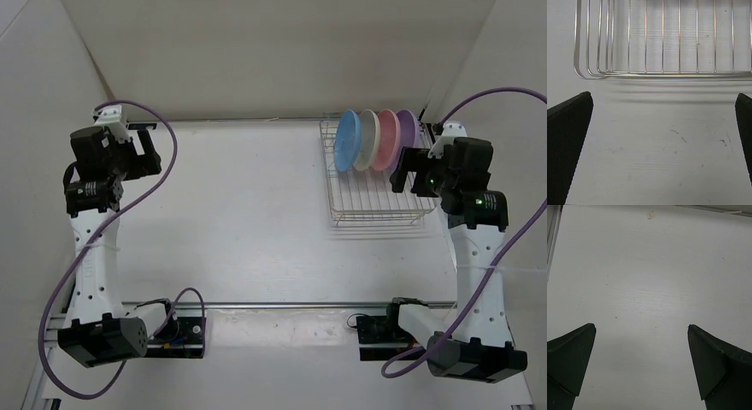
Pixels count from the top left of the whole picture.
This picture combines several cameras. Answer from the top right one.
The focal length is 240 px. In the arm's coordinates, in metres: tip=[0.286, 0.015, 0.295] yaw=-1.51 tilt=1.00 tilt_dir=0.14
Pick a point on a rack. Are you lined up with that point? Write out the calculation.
Rack: at (685, 68)
Where the gripper would land if lowered vertically: (689, 97)
Gap right in the picture ≈ -0.007 m
Gap up in the picture ≈ 0.053 m
Picture right, in the arm's axes = (cos(yaw), sin(yaw)) = (cos(-1.51), sin(-1.51)) = (0.061, -0.998)
Picture up, in the arm's axes = (-sin(yaw), cos(yaw)) = (0.998, 0.061)
Move = gap right * picture right + gap up * picture up = -0.007 * (0.061, -0.998) + 0.053 * (0.998, 0.061) = (0.052, 0.010) m
Goal = tip + move = (0.286, 0.015) + (0.052, 0.010) = (0.338, 0.025) m
Distance to move = sqrt(0.052^2 + 0.010^2) = 0.053 m
Lined up (within 0.02 m)? 0.053 >= 0.02, so no
